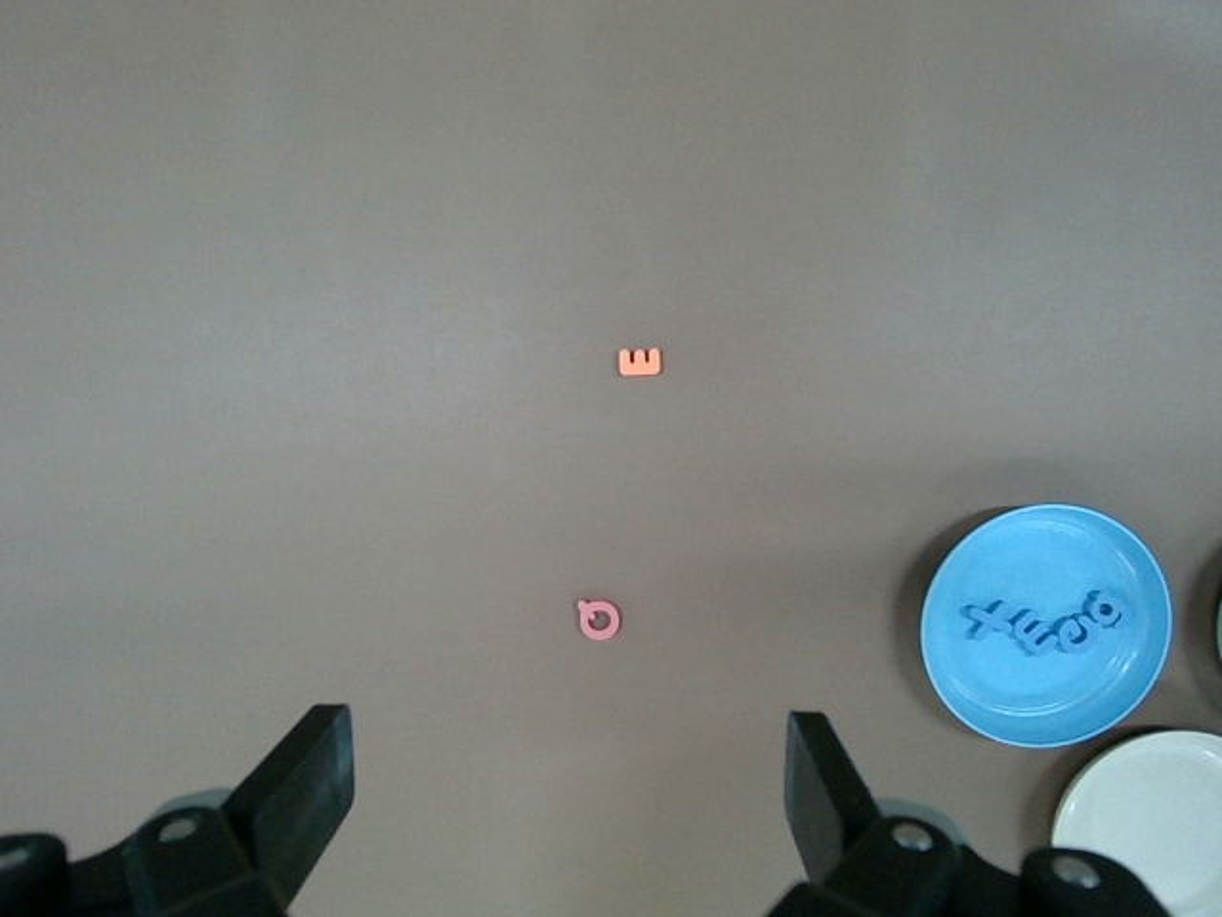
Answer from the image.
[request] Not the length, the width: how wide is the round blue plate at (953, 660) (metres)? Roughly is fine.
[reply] 0.20
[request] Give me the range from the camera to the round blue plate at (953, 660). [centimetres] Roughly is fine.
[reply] 60
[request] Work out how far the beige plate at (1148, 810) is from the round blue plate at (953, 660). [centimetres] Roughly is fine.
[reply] 21
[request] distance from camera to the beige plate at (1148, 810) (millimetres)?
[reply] 611
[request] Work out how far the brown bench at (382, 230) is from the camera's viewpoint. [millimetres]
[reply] 587
